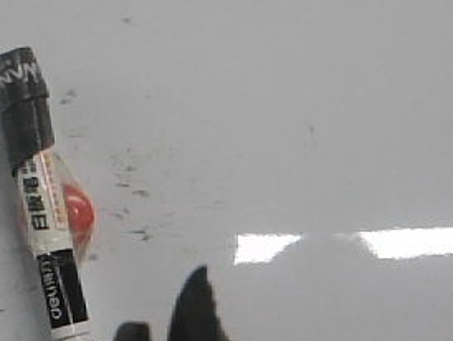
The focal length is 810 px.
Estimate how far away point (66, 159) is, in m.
0.338
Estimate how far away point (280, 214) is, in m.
0.334
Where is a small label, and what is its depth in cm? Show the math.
Location: (60, 278)
Edges: (53, 252), (69, 323)
Size in pixels = √((69 − 53)² + (323 − 252)²) = 73 px
Real size ≈ 2.7 cm
Distance from the camera = focal length × real size / size in pixels = 810 × 2.7 / 73 = 30.0 cm
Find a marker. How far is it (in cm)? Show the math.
Location: (15, 76)
Edges: (25, 224), (68, 213)
Size in pixels = √((68 − 25)² + (224 − 213)²) = 44 px
Real size ≈ 1.7 cm
Distance from the camera = focal length × real size / size in pixels = 810 × 1.7 / 44 = 31.3 cm
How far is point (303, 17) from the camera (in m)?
0.346
